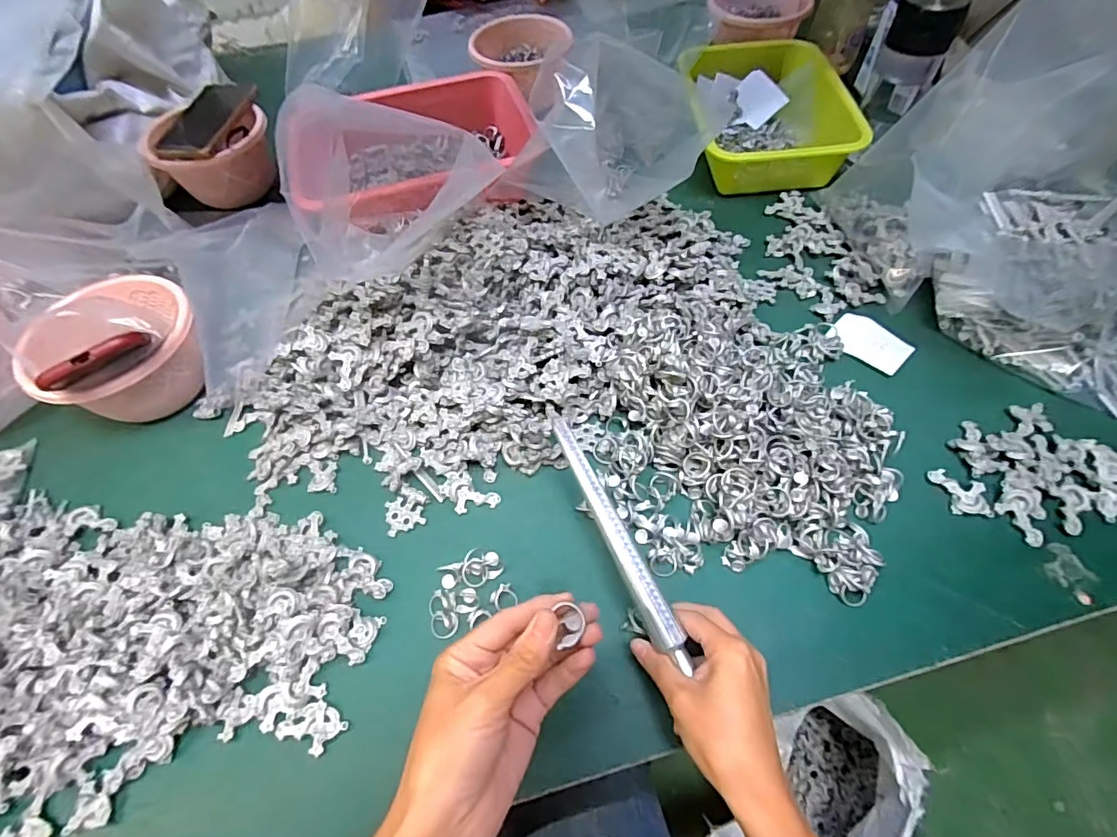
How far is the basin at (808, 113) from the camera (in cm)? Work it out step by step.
Edges: (709, 143), (870, 143)
Real span across the view: about 21.5 cm
Span in pixels = 870 - 709 = 161 px
Focal length: about 530 px
Distance = focal length * real span / span in pixels = 530 * 21.5 / 161 = 70.8 cm
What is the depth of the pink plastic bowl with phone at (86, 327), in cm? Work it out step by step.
Edges: (11, 360), (203, 360)
Real span across the view: about 18.1 cm
Span in pixels = 203 - 11 = 192 px
Distance = focal length * real span / span in pixels = 530 * 18.1 / 192 = 50.0 cm
